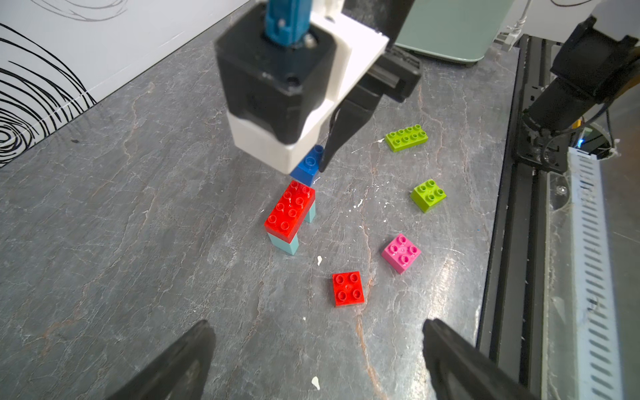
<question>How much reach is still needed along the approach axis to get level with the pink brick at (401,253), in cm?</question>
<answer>Approximately 15.1 centimeters.</answer>
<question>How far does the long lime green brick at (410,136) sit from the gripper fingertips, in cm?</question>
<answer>Approximately 35.2 centimeters.</answer>
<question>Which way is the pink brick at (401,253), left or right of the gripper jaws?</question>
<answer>Right.</answer>
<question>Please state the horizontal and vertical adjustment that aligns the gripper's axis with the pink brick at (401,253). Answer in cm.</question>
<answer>10.0 centimeters to the right, then 8.5 centimeters down.</answer>
